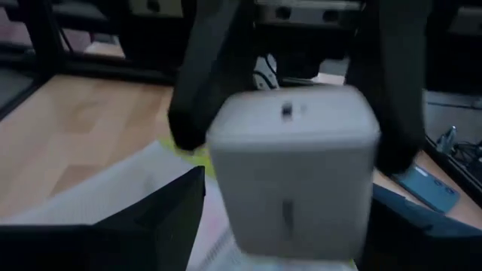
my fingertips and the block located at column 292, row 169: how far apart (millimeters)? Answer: 48 mm
